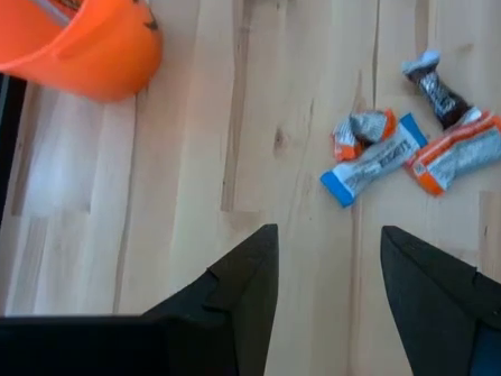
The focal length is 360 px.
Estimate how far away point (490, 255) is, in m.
0.286
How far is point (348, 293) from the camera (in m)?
0.299
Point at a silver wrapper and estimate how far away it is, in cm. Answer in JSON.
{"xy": [480, 150], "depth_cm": 28.6}
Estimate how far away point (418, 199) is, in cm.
30.1
